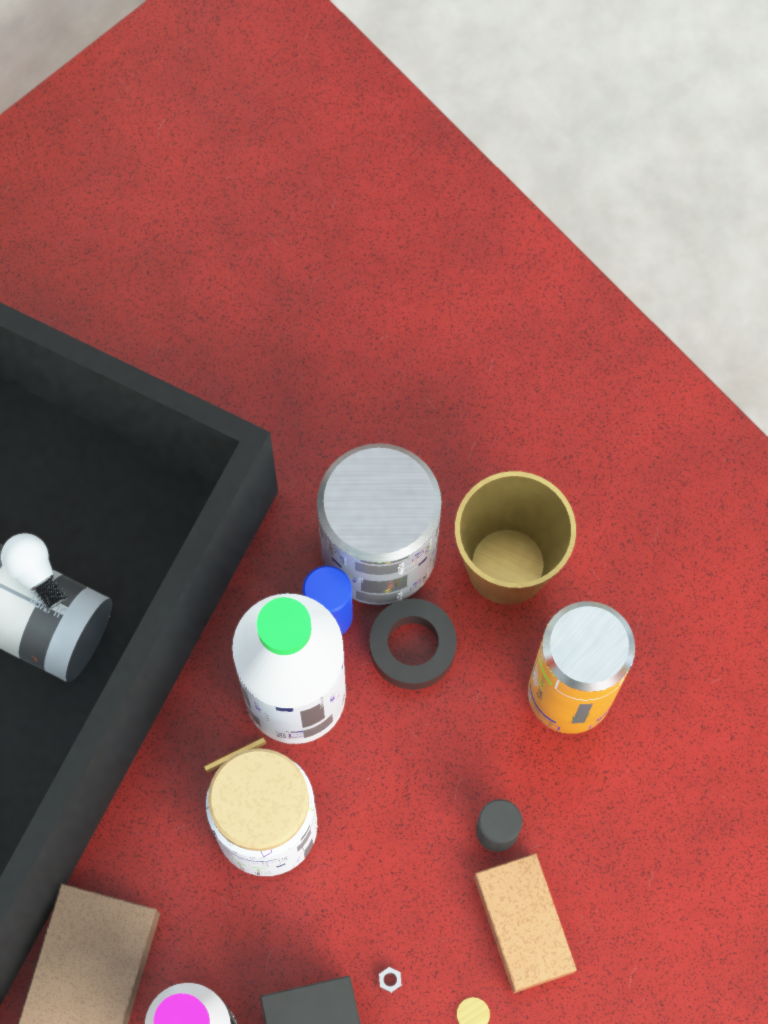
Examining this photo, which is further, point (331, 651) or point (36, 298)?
point (36, 298)

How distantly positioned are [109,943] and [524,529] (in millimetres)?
365

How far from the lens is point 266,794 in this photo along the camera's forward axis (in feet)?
4.15

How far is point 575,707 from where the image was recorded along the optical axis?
51.38 inches

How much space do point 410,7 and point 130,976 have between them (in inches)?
55.25

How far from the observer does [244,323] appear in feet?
4.80

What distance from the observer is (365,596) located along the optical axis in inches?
54.63

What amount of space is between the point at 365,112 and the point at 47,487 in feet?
1.11

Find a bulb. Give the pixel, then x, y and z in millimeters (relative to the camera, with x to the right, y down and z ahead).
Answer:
(32, 568), at (-211, 34, 1326)

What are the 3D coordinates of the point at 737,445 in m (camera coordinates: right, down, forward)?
(0.230, -0.043, 1.440)

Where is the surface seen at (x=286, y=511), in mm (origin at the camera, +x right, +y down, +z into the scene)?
(-63, 0, 1426)

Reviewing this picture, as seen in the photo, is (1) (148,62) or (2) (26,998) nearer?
(2) (26,998)

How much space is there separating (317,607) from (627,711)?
0.24 metres

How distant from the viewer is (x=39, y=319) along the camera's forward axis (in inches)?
57.62

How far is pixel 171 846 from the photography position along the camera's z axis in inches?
53.69

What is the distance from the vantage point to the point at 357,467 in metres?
1.32

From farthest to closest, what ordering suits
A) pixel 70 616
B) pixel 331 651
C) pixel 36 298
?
pixel 36 298, pixel 70 616, pixel 331 651

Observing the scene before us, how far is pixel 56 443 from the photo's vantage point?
4.710ft
